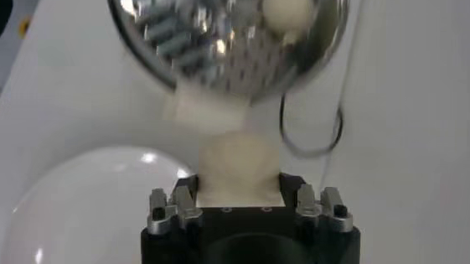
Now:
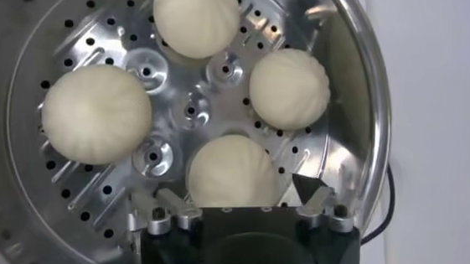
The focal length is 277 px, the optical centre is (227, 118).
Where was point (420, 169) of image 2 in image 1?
[364, 132]
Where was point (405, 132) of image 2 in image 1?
[361, 101]
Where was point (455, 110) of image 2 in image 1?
[401, 99]
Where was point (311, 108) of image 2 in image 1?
[300, 14]
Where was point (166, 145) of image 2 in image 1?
[203, 10]
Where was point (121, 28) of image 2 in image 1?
out of view
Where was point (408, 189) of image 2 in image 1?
[350, 143]
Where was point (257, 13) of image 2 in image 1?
out of view
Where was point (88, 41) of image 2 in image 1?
out of view
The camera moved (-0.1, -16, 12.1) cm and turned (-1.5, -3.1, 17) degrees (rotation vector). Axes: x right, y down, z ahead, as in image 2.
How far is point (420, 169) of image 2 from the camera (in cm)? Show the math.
Match in image 1: (364, 132)
Lens distortion: small
Without the rotation = (364, 132) rotated by (1.5, 3.1, -17) degrees = (380, 81)
Shift in y = 81 - 169 = -88 px
Pixels from centre = 81 - 118 = -37 px
Depth = (focal length * move down - pixels from centre * move ahead) / shift = (277 * (-16) - (-37) * 12.1) / (-88) = (-4432 - (-447.7)) / (-88) = -3984.3 / (-88) = 45.3 cm
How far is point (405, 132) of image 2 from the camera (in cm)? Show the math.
Match in image 1: (361, 101)
Lens distortion: small
Without the rotation = (361, 101) rotated by (1.5, 3.1, -17) degrees = (368, 51)
Shift in y = 51 - 132 = -81 px
Pixels from centre = 51 - 118 = -67 px
Depth = (focal length * move down - pixels from centre * move ahead) / shift = (277 * (-16) - (-67) * 12.1) / (-81) = (-4432 - (-810.7)) / (-81) = -3621.3 / (-81) = 44.7 cm
